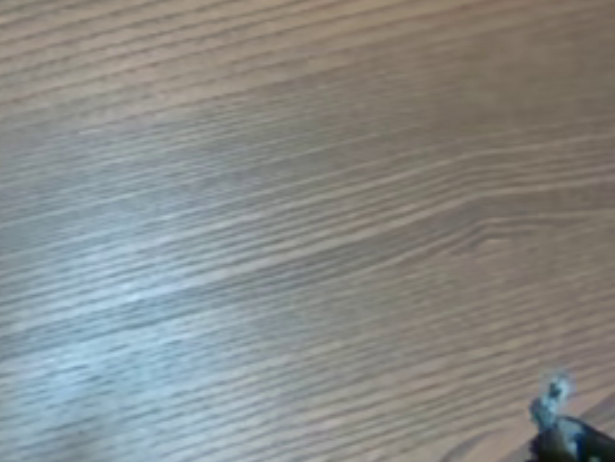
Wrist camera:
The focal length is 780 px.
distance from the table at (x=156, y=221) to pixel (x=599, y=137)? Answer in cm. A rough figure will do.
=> About 24 cm
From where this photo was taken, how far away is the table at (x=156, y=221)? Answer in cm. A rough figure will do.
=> About 34 cm
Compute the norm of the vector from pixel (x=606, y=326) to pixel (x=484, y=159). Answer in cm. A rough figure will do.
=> About 10 cm
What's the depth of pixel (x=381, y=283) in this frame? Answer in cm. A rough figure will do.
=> About 37 cm
